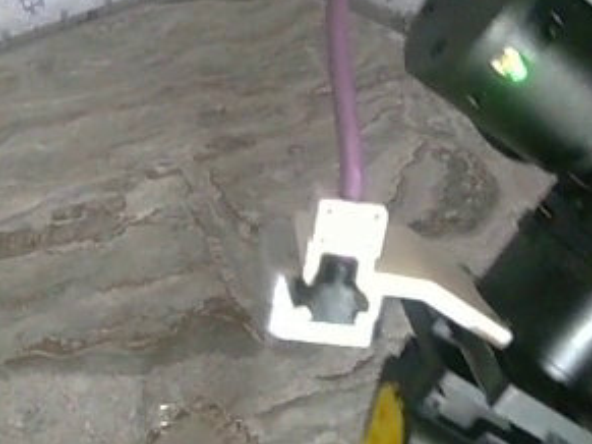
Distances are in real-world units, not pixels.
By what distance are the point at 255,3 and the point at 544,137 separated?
64.4 centimetres

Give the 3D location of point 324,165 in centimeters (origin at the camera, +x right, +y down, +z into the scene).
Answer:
(2.2, -4.3, 61.3)

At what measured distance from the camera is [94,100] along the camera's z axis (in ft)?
2.16

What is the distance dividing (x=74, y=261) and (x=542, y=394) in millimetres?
348

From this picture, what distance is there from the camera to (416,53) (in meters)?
0.24

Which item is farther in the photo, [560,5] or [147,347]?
[147,347]

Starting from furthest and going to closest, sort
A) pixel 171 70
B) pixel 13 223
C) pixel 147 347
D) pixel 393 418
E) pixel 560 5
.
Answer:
pixel 171 70, pixel 13 223, pixel 147 347, pixel 393 418, pixel 560 5

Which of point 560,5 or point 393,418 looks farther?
point 393,418

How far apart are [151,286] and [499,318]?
11.36 inches

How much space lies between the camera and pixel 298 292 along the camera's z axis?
0.796 feet

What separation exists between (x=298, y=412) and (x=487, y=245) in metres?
0.19

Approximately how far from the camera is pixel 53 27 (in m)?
0.77

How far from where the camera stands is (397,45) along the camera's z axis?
30.59 inches

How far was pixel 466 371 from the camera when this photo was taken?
0.859 ft

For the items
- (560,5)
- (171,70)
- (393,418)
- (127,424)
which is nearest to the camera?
(560,5)

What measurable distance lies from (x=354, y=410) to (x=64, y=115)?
345 mm

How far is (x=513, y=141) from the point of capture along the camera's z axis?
0.765 ft

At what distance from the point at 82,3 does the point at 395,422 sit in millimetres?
630

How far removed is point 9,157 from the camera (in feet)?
1.94

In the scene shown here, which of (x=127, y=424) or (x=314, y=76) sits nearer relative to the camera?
(x=127, y=424)

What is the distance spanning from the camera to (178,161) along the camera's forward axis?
0.60 meters

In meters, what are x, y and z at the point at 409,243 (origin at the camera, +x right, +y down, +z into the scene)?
(0.039, 0.007, 0.269)

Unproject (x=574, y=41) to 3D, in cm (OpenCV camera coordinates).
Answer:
(7.7, -5.0, 21.2)
